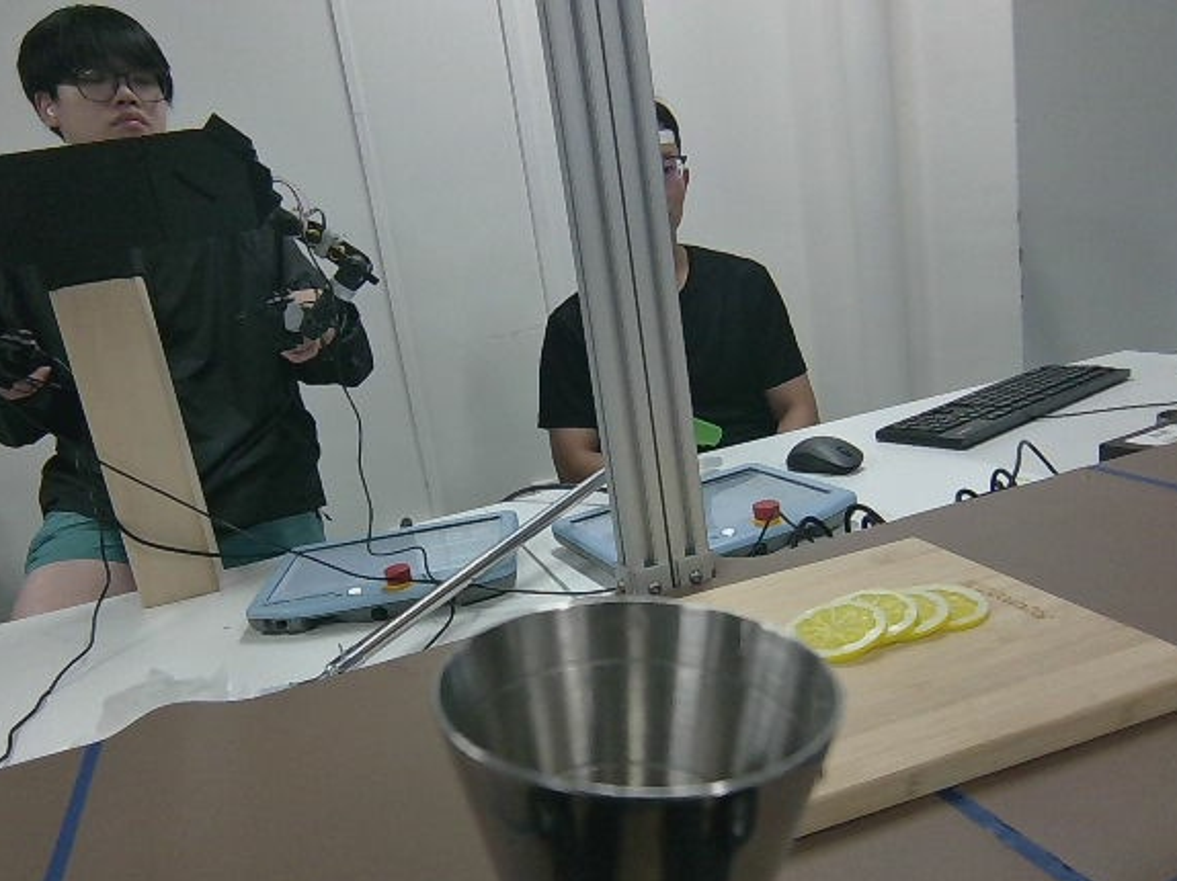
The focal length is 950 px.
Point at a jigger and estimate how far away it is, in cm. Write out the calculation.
Position in the image: (622, 808)
Edge pixels: (466, 790), (808, 790)
Size in the image = 808 - 466 = 342 px
Actual size ≈ 5.4 cm
Distance = focal length * actual size / size in the image = 950 * 5.4 / 342 = 15.0 cm
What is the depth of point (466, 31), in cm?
239.2
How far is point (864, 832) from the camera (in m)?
0.407
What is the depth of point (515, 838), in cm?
15.1
